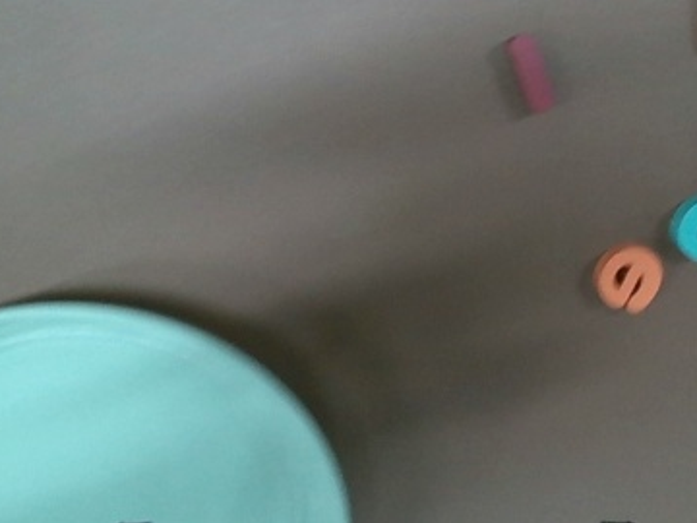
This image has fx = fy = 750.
How far is pixel 475,194 from me, looking through this camera (cm)?

Roughly 28.0 centimeters

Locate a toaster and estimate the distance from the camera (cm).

No toaster in this image

Is distance camera to pixel 179,409 smaller than 18 centimeters? (Y/N)

N

